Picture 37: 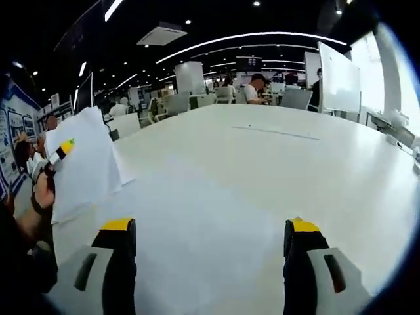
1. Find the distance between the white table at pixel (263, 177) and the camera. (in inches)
8 inches
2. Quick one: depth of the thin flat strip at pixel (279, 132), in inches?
15 inches
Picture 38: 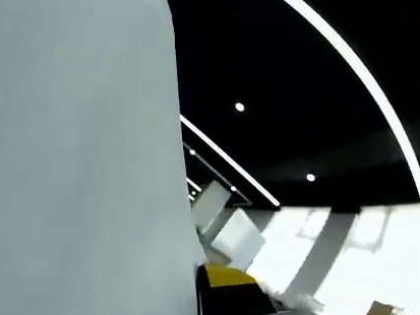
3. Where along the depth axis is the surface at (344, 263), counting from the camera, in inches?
93 inches
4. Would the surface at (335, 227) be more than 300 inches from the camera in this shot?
No
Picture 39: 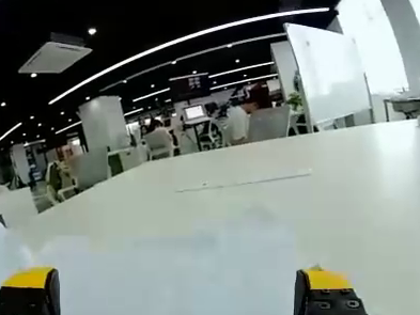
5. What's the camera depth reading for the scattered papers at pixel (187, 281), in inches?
8 inches
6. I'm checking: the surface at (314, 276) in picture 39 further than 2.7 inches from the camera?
Yes
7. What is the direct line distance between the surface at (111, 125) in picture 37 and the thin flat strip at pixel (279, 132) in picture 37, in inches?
83 inches
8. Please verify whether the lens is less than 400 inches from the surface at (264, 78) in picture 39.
Yes
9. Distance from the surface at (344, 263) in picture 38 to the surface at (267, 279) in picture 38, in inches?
62 inches
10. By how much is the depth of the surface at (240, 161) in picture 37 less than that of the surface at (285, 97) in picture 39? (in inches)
207 inches
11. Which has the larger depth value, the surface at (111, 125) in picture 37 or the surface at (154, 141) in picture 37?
The surface at (111, 125) in picture 37
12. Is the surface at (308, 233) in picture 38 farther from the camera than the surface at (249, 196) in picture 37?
Yes
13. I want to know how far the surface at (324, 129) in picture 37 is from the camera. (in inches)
15 inches
